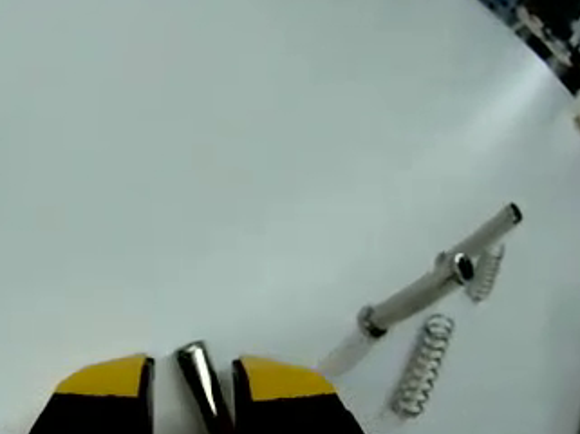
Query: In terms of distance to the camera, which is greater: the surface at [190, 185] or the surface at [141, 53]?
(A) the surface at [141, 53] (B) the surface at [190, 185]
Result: A
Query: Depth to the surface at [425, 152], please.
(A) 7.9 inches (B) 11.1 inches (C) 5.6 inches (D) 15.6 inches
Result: B
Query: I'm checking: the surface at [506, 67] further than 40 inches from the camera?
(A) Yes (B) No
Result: B
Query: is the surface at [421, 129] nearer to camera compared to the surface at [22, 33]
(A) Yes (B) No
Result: B
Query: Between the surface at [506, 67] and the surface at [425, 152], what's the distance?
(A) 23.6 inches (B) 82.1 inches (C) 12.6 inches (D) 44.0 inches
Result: A
